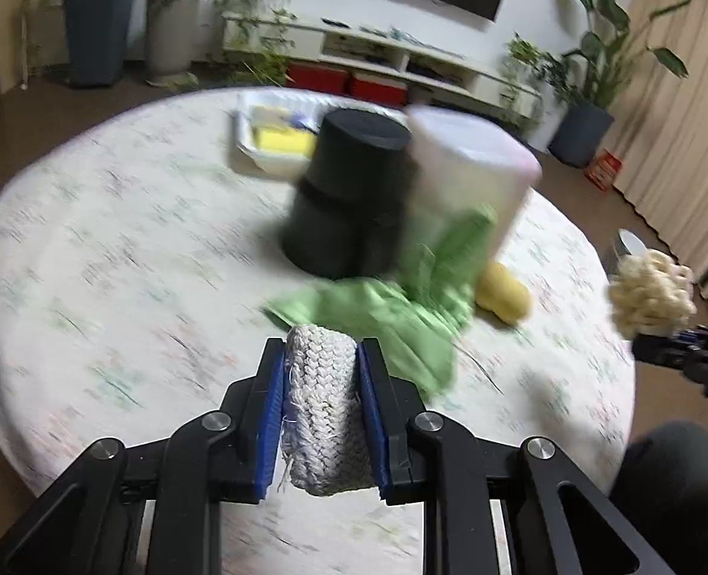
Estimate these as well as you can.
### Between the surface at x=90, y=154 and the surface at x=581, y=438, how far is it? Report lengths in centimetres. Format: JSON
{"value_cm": 53.5}

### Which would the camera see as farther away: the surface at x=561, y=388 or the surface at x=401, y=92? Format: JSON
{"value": "surface at x=401, y=92"}

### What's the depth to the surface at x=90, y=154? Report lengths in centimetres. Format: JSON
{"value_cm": 30.5}

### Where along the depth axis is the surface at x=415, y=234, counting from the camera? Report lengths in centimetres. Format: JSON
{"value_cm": 28.6}

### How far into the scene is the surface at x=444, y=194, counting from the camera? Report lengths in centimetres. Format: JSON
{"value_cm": 25.6}

